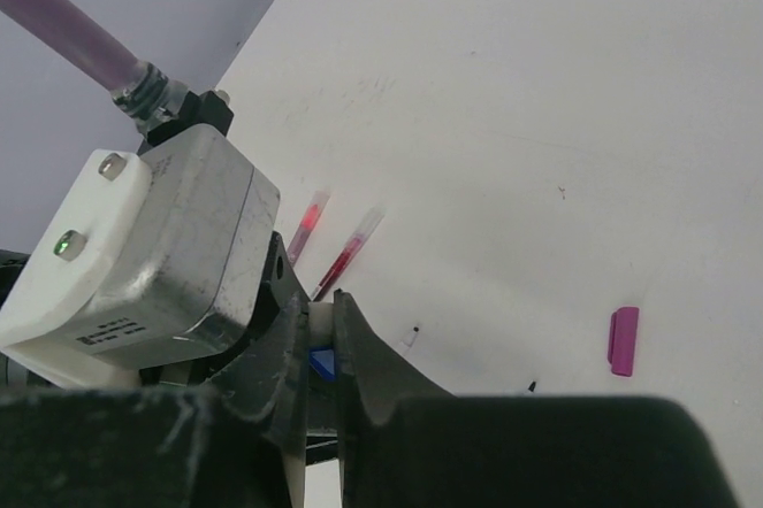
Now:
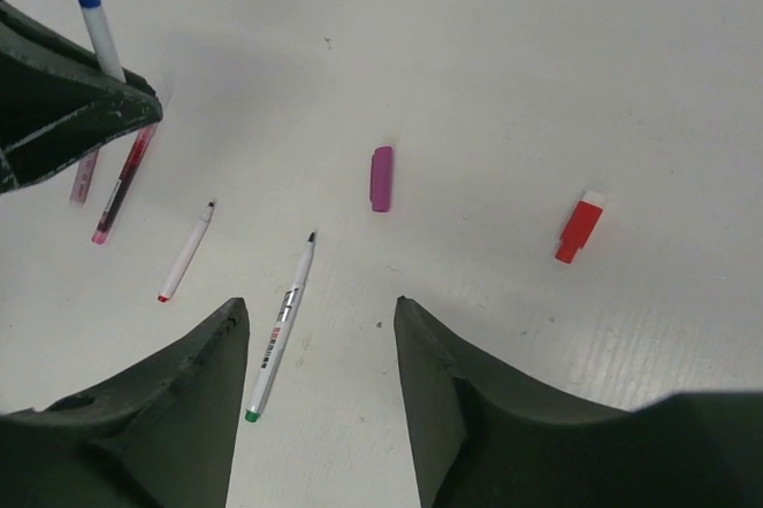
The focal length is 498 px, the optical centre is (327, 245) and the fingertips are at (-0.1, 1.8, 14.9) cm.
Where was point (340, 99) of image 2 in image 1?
[574, 247]
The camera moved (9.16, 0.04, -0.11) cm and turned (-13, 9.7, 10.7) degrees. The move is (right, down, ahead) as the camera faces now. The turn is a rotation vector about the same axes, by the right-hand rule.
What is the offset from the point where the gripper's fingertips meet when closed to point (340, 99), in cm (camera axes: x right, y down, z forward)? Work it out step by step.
In image 1: (574, 247)
Lens distortion: small
With the camera's turn undone = (574, 247) rotated by (13, -9.7, -10.7) degrees = (469, 99)
Shift in x = 469 − 340 = 129 px
Pixels from centre = 469 − 327 = 142 px
Depth = (focal length × move right − pixels from centre × move ahead) / shift = (498 × 9.16 − 142 × (-0.11)) / 129 = (4561.68 − (-15.62)) / 129 = 4577.3 / 129 = 35.5 cm
Right of the camera = (x − centre x) × depth / focal length = (340 − 327) × 35.5 / 498 = 0.9 cm
Down from the camera = (y − centre y) × depth / focal length = (99 − 245) × 35.5 / 498 = -10.4 cm
From the fingertips = (right, down, depth) − fingertips = (0.9, -10.4, 35.5) − (-0.1, 1.8, 14.9) = (1.0, -12.2, 20.6) cm
If I closed now, would that point be between the fingertips? no
